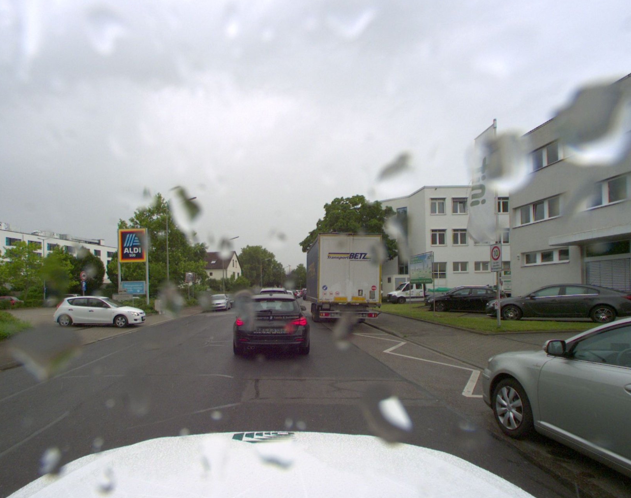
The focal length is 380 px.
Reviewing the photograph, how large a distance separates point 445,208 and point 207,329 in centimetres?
3784

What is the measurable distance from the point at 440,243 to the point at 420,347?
37.2m

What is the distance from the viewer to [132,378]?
6.25 metres

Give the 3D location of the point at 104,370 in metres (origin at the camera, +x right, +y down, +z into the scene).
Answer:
(-4.37, 2.45, 7.01)

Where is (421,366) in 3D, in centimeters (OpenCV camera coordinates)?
(211, 240, 798)

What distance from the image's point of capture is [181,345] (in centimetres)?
1034

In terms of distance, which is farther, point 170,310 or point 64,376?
point 170,310

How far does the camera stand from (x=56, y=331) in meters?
14.1

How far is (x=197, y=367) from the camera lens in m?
7.19

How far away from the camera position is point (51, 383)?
20.0 ft

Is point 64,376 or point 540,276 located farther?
point 540,276

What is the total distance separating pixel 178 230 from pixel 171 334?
81.5ft

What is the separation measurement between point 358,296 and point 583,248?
1803 cm

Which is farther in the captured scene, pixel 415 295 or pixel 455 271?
pixel 455 271

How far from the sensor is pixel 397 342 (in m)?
11.7

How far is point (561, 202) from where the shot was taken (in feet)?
92.8

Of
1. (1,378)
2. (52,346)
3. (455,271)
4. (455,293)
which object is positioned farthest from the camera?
(455,271)

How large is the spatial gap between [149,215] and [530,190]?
109 ft

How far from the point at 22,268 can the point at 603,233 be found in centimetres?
5092

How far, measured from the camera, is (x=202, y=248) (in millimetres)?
46282

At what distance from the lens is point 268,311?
798cm

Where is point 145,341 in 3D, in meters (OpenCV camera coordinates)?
(-5.64, 3.01, 11.52)

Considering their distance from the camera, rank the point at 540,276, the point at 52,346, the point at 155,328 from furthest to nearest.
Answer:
the point at 540,276, the point at 155,328, the point at 52,346
